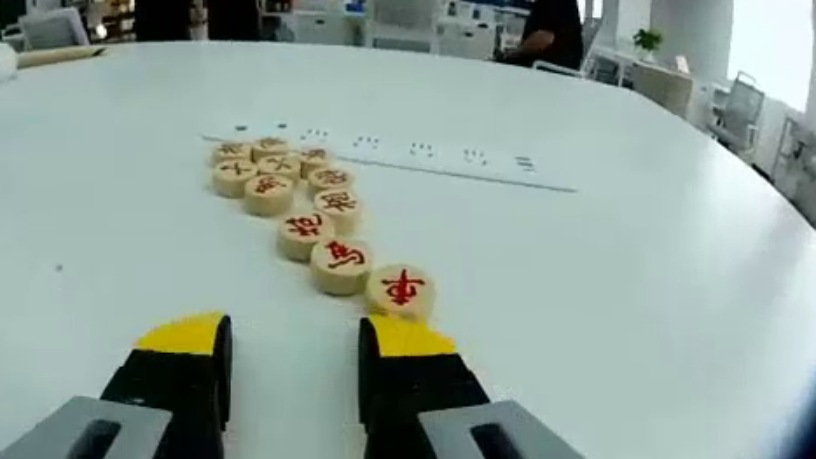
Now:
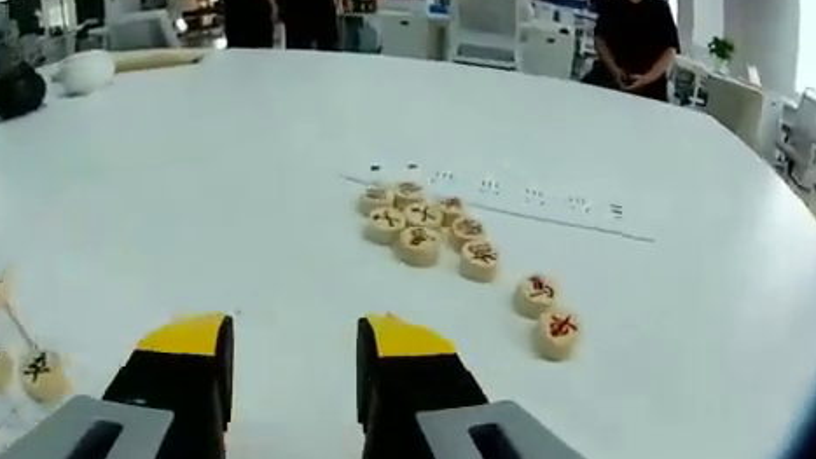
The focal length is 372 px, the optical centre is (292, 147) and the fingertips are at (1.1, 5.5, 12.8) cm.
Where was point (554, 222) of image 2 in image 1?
[448, 174]
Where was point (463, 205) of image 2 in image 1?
[329, 156]
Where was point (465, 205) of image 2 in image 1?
[331, 156]
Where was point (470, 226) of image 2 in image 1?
[333, 175]
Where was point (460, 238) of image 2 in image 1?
[317, 187]
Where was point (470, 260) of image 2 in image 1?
[324, 210]
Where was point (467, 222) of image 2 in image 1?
[329, 172]
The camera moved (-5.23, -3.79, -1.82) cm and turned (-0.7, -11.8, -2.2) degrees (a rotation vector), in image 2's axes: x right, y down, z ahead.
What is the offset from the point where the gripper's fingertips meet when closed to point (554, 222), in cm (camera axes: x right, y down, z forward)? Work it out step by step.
Match in image 1: (448, 174)
Lens distortion: too large to triangulate
Estimated depth ≈ 22.8 cm
Right of the camera ≈ 20.1 cm
Down from the camera ≈ 5.7 cm
From the fingertips = (right, down, depth) − fingertips = (20.1, 5.7, 22.8) − (1.1, 5.5, 12.8) = (19.0, 0.2, 10.0) cm
Between the fingers? no
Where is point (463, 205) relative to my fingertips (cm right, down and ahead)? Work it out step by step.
Match in image 1: (329, 156)
Lens distortion: too large to triangulate
Estimated depth ≈ 26.4 cm
Right of the camera ≈ 13.3 cm
Down from the camera ≈ 4.4 cm
From the fingertips = (right, down, depth) − fingertips = (13.3, 4.4, 26.4) − (1.1, 5.5, 12.8) = (12.2, -1.1, 13.6) cm
Between the fingers? no
